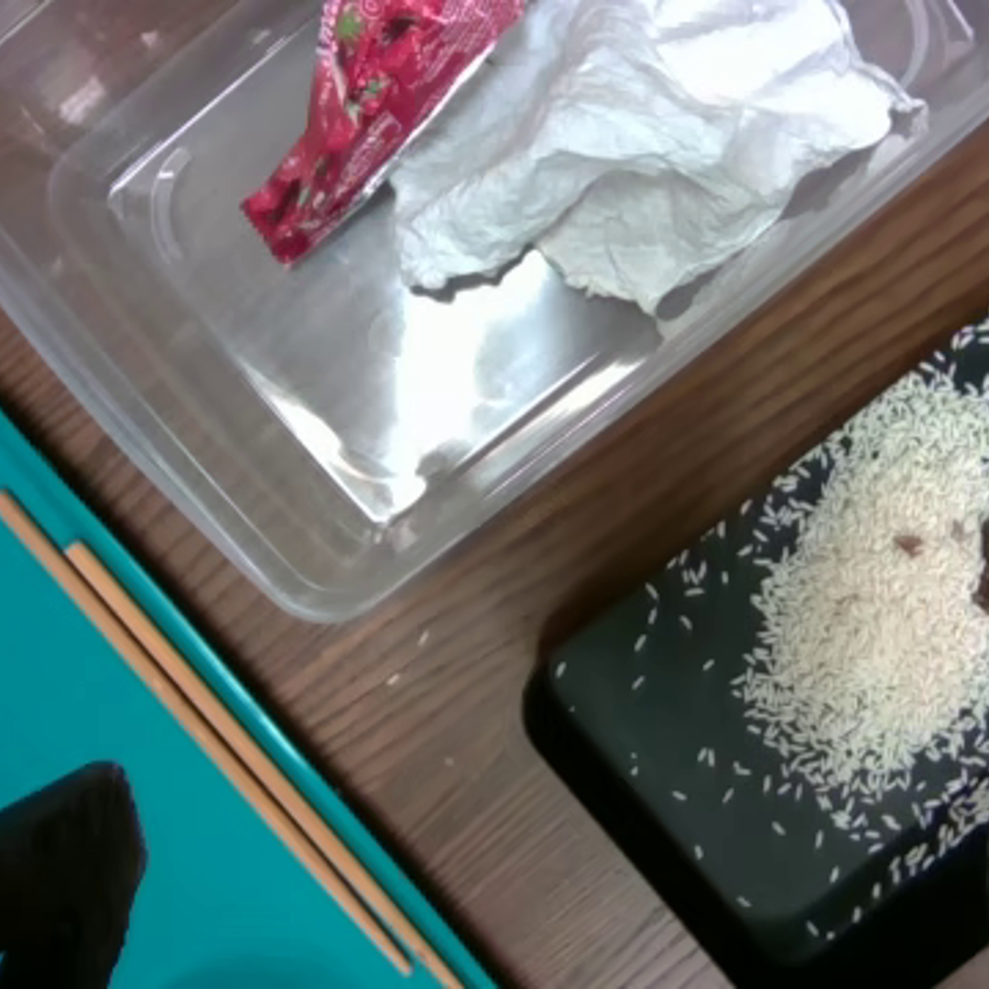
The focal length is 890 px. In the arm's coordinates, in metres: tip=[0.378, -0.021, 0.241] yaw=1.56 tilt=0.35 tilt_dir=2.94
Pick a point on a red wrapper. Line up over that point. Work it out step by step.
Red wrapper: at (399, 45)
Spot straight below the gripper: (518, 526)
Gap right in the image ~ -0.040 m
Gap up in the image ~ 0.161 m
Image right, in the arm's axes = (cos(yaw), sin(yaw)) = (cos(1.56), sin(1.56)) = (0.011, 1.000)
Image up, in the arm's axes = (-sin(yaw), cos(yaw)) = (-1.000, 0.011)
Move = gap right * image right + gap up * image up = -0.040 * (0.011, 1.000) + 0.161 * (-1.000, 0.011) = (-0.161, -0.038) m
New position = tip + move = (0.378, -0.021) + (-0.161, -0.038) = (0.217, -0.059) m
Length of the move = sqrt((-0.161)**2 + (-0.038)**2) = 0.165 m
Already lined up (within 0.02 m)? 0.165 >= 0.02, so no
